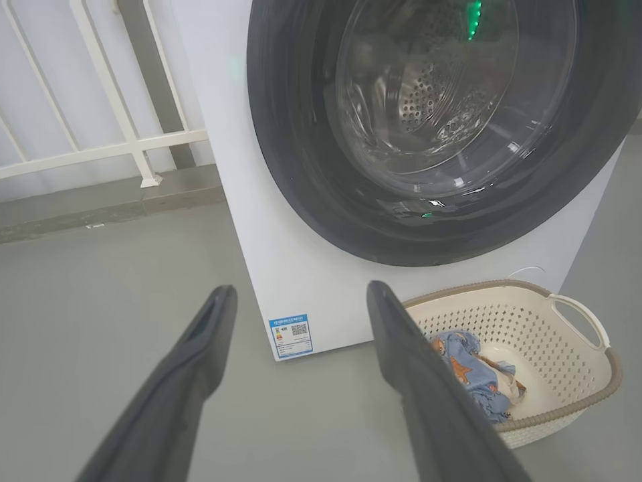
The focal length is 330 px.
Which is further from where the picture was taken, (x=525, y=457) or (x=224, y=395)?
(x=224, y=395)

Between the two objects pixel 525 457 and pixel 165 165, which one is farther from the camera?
pixel 165 165

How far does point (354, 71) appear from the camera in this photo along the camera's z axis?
38.2cm

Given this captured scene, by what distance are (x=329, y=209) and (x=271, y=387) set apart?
0.35m

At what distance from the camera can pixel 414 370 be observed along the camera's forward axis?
7.7 cm

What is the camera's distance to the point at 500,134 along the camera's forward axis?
0.47 metres

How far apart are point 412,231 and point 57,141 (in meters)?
1.14

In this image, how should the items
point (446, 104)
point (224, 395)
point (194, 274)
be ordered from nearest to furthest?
point (446, 104) → point (224, 395) → point (194, 274)

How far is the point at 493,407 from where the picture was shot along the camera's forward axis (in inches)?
18.28

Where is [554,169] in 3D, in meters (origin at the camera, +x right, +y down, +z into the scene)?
(0.310, -0.094, 0.443)

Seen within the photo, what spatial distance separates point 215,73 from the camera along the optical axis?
327 mm

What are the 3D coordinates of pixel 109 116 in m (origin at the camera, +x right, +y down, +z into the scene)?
(-0.662, -0.386, 0.990)

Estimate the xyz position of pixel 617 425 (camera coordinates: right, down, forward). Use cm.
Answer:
(43.3, 27.0, 48.2)

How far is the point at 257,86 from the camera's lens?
1.041 ft

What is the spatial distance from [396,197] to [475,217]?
0.381ft

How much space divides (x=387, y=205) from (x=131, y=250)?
826mm

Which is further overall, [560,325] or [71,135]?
[71,135]

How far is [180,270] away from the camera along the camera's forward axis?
849mm

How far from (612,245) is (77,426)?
1193 millimetres

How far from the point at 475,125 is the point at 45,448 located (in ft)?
2.73

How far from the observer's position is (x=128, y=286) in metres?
0.81

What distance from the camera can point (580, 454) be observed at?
1.502ft

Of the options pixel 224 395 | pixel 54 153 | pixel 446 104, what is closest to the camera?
pixel 446 104
